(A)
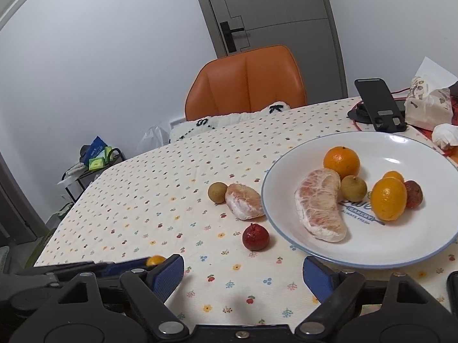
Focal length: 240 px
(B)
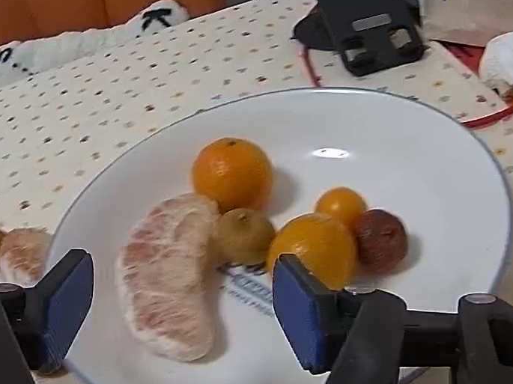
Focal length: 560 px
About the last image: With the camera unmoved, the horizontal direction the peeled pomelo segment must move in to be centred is right.
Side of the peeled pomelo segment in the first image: right.
